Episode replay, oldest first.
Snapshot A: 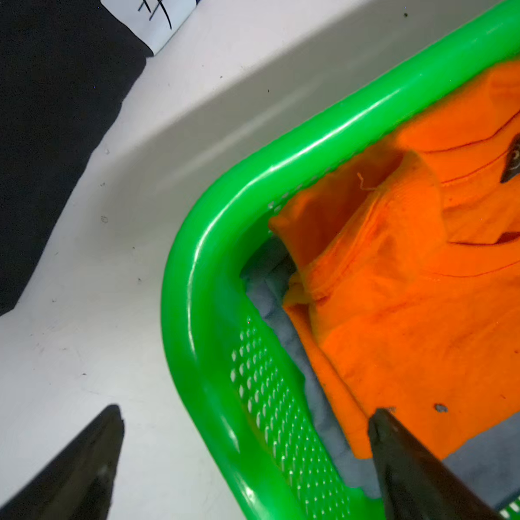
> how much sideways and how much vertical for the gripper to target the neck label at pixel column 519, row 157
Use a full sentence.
Aligning the claw with the neck label at pixel column 519, row 157 in the tool frame takes 152 millimetres to the right and 60 millimetres up.
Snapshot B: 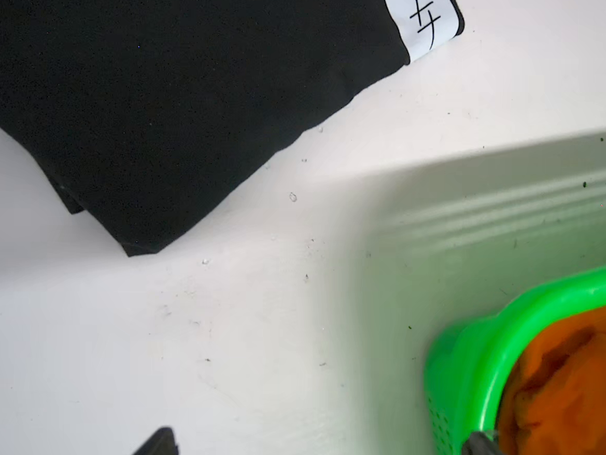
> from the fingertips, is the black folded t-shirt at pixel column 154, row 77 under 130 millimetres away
no
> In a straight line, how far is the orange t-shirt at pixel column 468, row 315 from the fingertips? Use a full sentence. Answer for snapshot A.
The separation between the fingertips and the orange t-shirt at pixel column 468, row 315 measures 169 millimetres.
